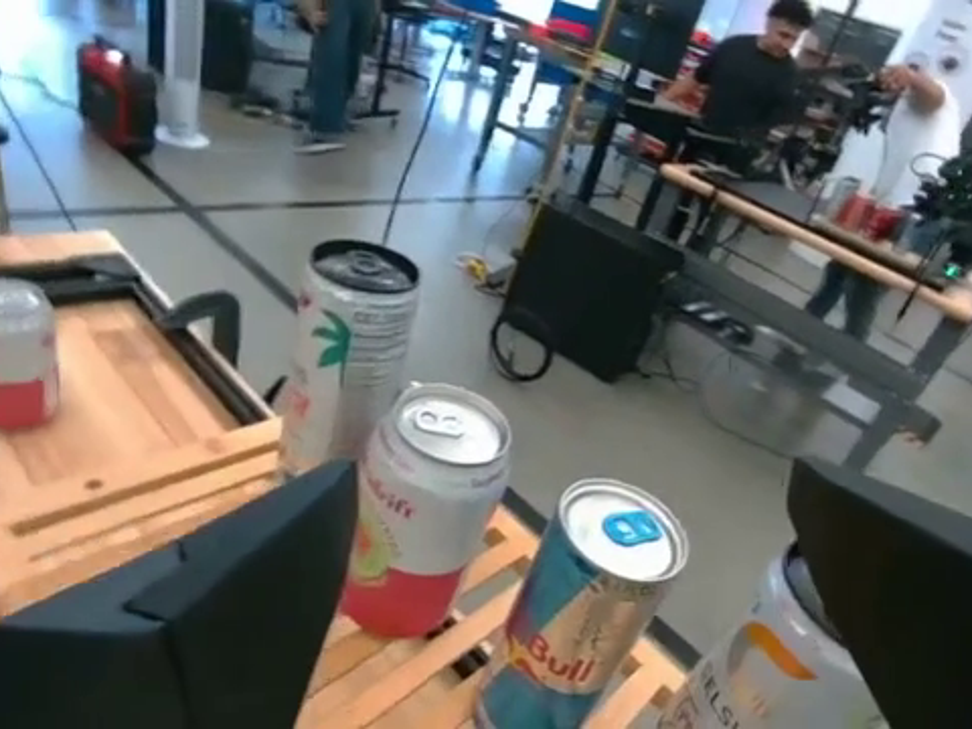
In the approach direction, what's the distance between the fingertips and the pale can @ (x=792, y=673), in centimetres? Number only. 6.8
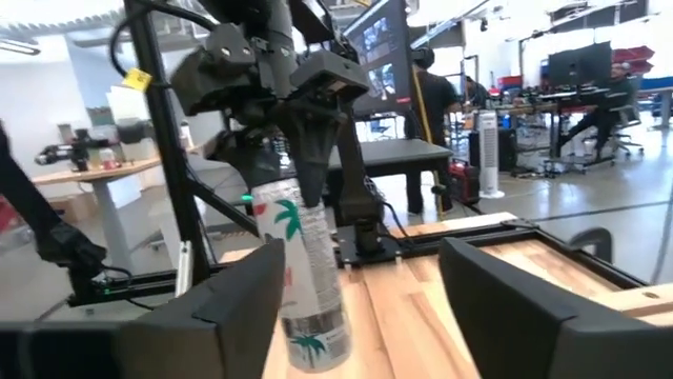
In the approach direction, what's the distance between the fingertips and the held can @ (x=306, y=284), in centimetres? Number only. 12.8
